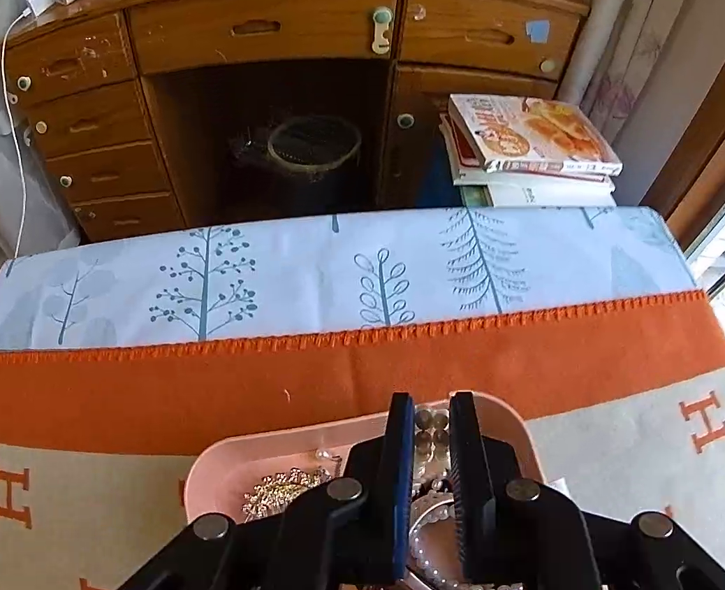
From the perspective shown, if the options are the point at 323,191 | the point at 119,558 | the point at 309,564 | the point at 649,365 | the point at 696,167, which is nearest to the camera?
the point at 309,564

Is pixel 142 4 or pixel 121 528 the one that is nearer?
pixel 121 528

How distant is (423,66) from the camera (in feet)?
2.342

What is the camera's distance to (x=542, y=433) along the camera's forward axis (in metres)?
0.244

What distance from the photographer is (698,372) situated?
262mm

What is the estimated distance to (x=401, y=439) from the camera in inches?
3.63

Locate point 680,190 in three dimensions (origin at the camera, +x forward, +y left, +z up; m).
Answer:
(0.602, -0.565, 0.194)

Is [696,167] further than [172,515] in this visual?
Yes

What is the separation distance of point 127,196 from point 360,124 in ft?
2.092

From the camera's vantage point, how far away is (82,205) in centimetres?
94.0

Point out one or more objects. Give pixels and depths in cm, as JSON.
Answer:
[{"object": "bin", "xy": [315, 150], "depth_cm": 103.9}, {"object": "wooden desk", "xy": [287, 28], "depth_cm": 63.9}]

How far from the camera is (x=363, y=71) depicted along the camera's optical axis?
2.969ft

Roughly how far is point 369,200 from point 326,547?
1.049m

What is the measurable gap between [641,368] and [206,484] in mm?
300

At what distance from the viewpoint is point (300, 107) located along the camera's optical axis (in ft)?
3.586

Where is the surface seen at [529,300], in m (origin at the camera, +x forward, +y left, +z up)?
(0.301, -0.123, -0.004)

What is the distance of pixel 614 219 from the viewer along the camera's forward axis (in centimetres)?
35.2

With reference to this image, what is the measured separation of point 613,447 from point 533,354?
3.42 inches
